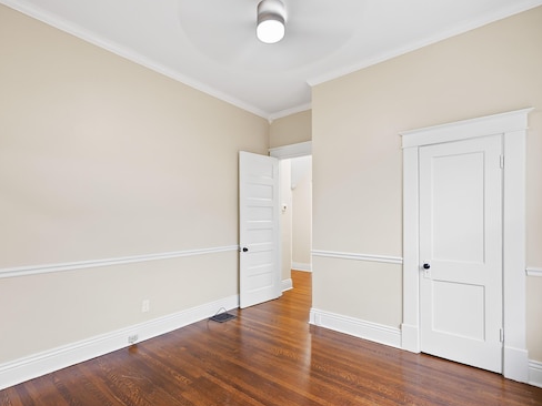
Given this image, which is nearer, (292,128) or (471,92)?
(471,92)

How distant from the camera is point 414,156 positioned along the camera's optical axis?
286 centimetres

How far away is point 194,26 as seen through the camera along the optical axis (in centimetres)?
250

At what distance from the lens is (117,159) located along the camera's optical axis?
2.76 meters

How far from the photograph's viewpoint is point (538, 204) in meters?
2.34

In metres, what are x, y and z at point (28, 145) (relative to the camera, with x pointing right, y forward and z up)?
(-1.98, 2.20, 0.46)

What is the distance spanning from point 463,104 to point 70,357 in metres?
4.14

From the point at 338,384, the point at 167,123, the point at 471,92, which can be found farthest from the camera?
the point at 167,123

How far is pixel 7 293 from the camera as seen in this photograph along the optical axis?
2044mm

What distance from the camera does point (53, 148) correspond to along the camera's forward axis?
2341mm

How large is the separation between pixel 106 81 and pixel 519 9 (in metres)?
3.62

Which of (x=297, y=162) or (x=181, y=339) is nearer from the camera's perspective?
(x=181, y=339)

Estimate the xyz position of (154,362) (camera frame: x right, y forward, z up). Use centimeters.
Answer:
(-105, 245, -144)

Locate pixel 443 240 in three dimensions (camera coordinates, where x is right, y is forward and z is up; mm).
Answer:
(1571, 2708, -347)

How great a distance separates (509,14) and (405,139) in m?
1.17

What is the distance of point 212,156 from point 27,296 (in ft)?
8.00

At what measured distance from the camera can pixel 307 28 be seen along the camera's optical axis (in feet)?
8.31

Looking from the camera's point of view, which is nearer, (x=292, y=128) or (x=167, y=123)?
(x=167, y=123)

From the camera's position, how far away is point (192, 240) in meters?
3.48

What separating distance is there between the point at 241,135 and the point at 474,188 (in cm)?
288

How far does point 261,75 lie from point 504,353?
139 inches

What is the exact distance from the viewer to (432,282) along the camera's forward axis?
275 cm

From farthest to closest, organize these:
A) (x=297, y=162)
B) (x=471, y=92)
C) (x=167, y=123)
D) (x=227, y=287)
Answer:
(x=297, y=162) → (x=227, y=287) → (x=167, y=123) → (x=471, y=92)
